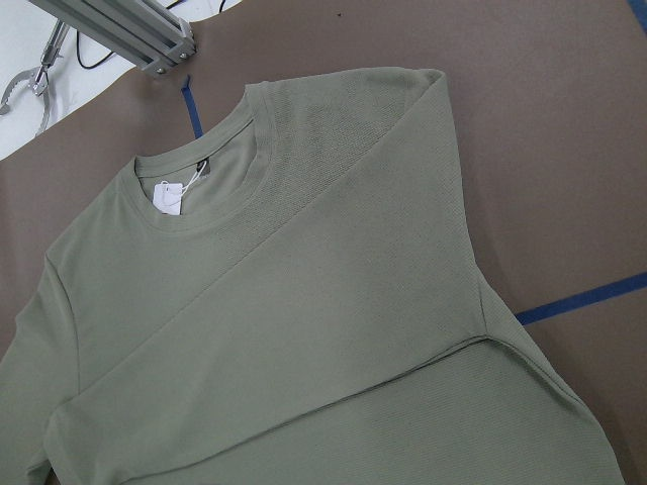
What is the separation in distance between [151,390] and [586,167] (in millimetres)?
456

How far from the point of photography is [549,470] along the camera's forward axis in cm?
34.0

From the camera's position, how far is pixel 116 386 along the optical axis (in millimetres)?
507

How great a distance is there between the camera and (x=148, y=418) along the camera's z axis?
0.485 m

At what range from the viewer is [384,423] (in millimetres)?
387

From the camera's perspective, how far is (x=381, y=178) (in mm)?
416

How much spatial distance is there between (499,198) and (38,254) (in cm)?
53.9

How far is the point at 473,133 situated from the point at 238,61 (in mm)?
258

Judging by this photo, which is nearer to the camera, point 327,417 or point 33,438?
point 327,417

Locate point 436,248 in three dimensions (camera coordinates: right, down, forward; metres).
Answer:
(0.092, 0.006, 0.386)

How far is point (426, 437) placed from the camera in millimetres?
375

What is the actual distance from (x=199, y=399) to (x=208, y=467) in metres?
0.065

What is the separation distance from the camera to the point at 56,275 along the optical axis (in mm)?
564

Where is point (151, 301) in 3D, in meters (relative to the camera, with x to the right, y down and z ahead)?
(-0.186, 0.065, 0.502)

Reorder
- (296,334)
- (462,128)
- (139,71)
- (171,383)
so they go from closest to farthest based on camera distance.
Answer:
(462,128) → (296,334) → (171,383) → (139,71)

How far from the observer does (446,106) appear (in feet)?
1.297

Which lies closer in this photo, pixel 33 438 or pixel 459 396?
pixel 459 396

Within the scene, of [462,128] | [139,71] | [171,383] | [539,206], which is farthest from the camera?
[139,71]

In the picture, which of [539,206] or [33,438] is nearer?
[539,206]

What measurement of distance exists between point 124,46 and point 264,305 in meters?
0.296

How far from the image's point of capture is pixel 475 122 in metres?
0.391

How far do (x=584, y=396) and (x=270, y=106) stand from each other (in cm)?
37.2

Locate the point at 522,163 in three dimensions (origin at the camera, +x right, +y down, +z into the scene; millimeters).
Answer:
(158, -62, 373)
